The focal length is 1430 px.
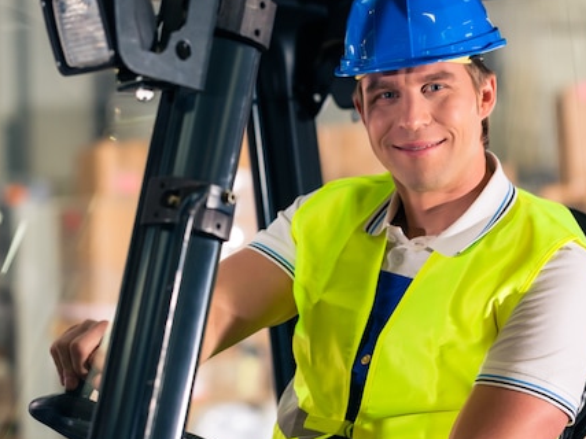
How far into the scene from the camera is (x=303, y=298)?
8.82 feet

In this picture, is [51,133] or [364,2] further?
[51,133]

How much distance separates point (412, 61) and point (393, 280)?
1.30 ft

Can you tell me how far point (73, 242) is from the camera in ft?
28.4

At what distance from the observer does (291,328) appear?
10.3 feet

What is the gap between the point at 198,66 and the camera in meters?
1.79

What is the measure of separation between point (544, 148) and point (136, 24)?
4.57m

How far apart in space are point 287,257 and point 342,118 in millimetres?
643

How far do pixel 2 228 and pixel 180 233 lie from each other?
5.06 ft

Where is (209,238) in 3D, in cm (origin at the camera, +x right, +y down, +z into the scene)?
(-11, 2, 179)

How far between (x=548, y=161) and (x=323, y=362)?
3759 millimetres

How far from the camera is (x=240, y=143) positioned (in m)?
1.85

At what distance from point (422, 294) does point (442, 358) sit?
118 mm

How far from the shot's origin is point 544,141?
607 cm

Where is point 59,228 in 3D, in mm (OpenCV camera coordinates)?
(-1419, 54, 8676)

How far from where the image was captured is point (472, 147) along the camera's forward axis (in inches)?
98.0

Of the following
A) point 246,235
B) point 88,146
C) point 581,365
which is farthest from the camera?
point 88,146

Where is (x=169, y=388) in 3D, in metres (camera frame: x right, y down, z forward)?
(-0.15, 0.21, 1.74)

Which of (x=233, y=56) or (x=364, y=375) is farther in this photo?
(x=364, y=375)

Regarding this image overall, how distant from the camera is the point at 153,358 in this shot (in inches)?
68.4

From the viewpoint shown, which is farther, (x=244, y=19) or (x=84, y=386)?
(x=84, y=386)

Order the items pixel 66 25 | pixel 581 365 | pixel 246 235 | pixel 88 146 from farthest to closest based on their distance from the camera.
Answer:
pixel 88 146
pixel 246 235
pixel 581 365
pixel 66 25

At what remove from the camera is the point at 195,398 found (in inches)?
279
